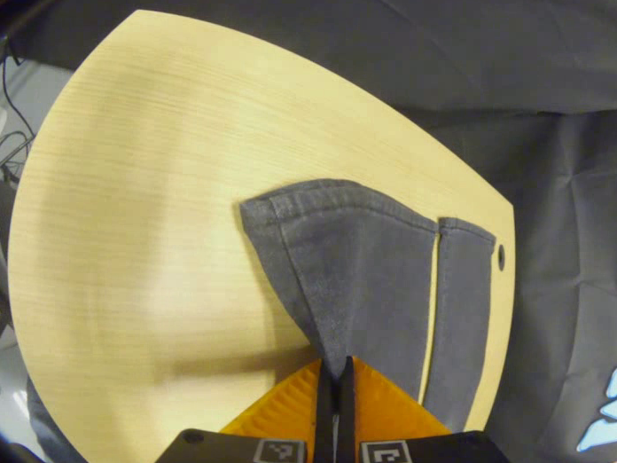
Compute the depth of the point at column 186, row 130 in camera coordinates.
Options: 15 cm | 4 cm | 8 cm | 28 cm
15 cm

Find the distance between the point at column 502, row 341 and the point at column 437, row 374.
Options: 60 cm | 19 cm | 28 cm | 41 cm
41 cm

How much distance separates the camera from the point at column 214, row 266?
Options: 7 cm | 15 cm
15 cm

How far does the camera sit from the point at column 452, row 91?
Options: 174 cm | 375 cm | 80 cm | 37 cm
80 cm

What's the distance between the point at column 214, row 266 and the point at column 186, row 130?
Options: 36 cm | 18 cm | 9 cm
9 cm

